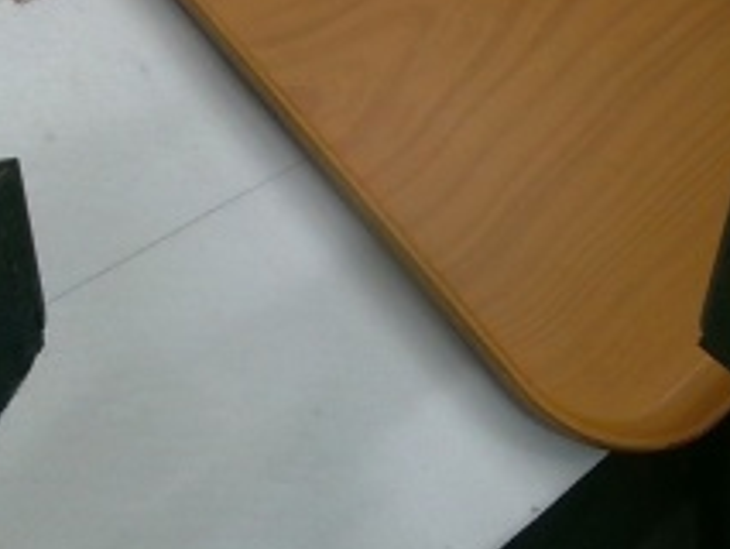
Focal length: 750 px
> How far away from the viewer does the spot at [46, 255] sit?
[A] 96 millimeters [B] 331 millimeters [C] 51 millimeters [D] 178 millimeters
[D]
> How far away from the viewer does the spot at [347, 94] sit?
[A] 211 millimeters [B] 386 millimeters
[A]
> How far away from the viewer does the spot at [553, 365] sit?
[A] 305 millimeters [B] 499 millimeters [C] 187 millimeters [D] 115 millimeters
[C]
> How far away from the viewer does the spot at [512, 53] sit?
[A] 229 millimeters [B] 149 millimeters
[A]
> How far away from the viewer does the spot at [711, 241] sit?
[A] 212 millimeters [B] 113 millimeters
[A]
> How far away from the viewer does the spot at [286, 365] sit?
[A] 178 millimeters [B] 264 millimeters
[A]
